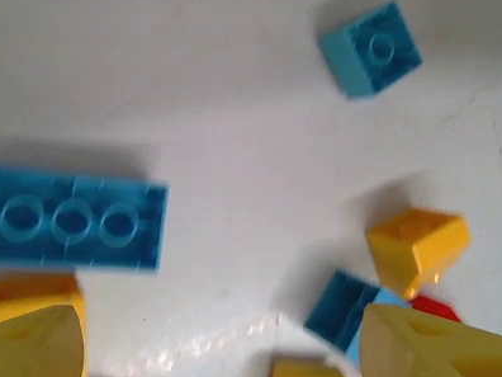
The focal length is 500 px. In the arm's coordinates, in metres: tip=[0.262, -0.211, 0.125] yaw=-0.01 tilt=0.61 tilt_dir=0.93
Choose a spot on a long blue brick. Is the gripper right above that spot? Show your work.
Long blue brick: at (66, 217)
Where the gripper would land: (125, 253)
Gap right in the picture ≈ -0.019 m
Gap up in the picture ≈ 0.013 m
Picture right, in the arm's axes = (cos(yaw), sin(yaw)) = (cos(-0.01), sin(-0.01)) = (1.000, -0.010)
Picture up, in the arm's axes = (-sin(yaw), cos(yaw)) = (0.010, 1.000)
Move = gap right × picture right + gap up × picture up = -0.019 × (1.000, -0.010) + 0.013 × (0.010, 1.000) = (-0.019, 0.013) m
Goal = tip + move = (0.262, -0.211) + (-0.019, 0.013) = (0.243, -0.198) m
Length of the move = √((-0.019)² + 0.013²) = 0.023 m
Lined up (within 0.02 m)? 0.023 ≥ 0.02, so no
